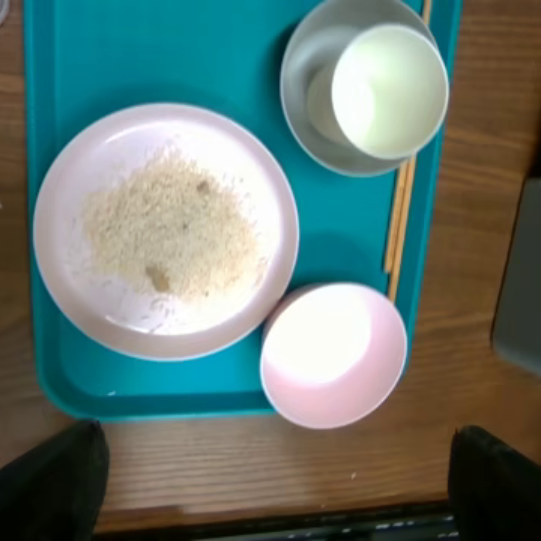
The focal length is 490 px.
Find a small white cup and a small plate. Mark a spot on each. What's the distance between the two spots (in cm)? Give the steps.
Small white cup: pixel (377, 95), depth ≈ 31.1 cm
Small plate: pixel (154, 328), depth ≈ 38.0 cm
Offset in the image plane ≈ 22.4 cm
Depth offset = 38.0 − 31.1 = 6.9 cm
Distance = √(offset in the image plane² + depth offset²) = √(22.4² + 6.9²) = 23.4 cm
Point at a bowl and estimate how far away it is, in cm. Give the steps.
Position in the image: (334, 343)
Opposite edges: (262, 355), (404, 355)
Size in pixels = 404 − 262 = 142 px
Physical size ≈ 11.5 cm
Distance from the camera = focal length × physical size / size in pixels = 490 × 11.5 / 142 = 39.7 cm
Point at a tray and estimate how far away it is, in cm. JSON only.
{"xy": [123, 53], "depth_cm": 33.1}
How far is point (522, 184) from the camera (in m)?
0.436
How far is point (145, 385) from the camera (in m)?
0.393
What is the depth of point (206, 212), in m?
0.361
